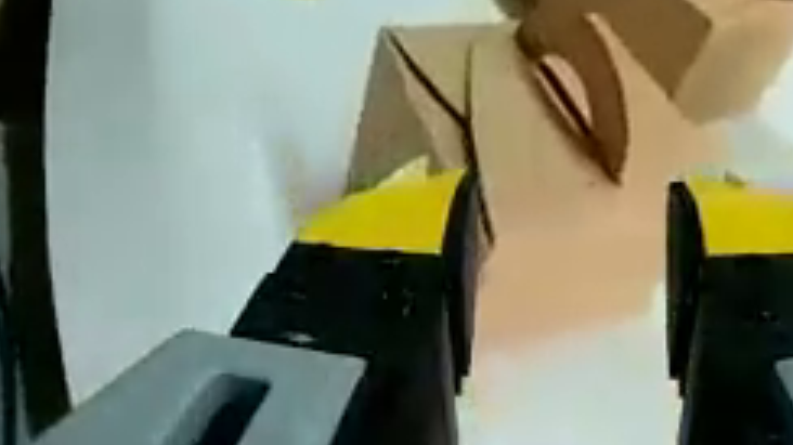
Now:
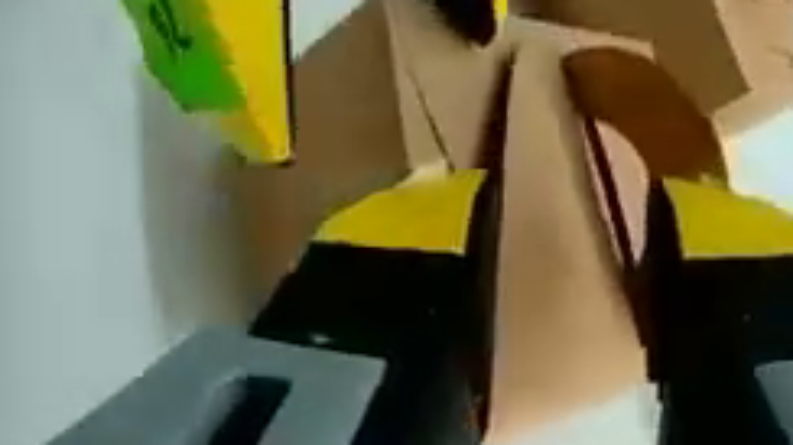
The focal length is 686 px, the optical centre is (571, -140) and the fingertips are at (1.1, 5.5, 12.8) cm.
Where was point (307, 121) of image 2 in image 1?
[368, 112]
